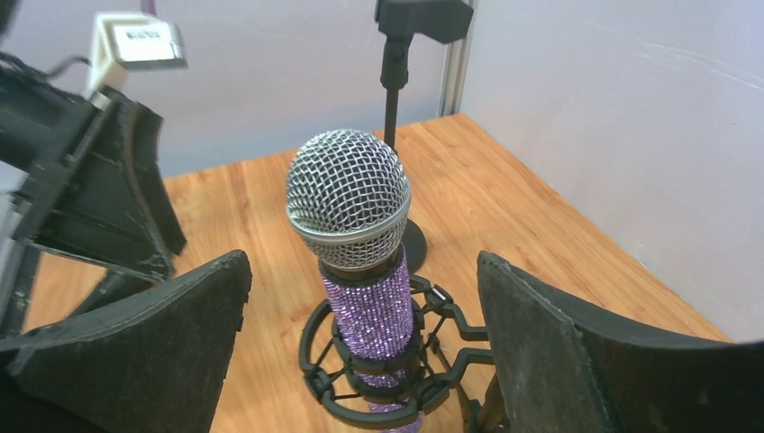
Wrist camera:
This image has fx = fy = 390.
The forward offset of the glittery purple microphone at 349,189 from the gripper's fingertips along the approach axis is 1.3 cm.
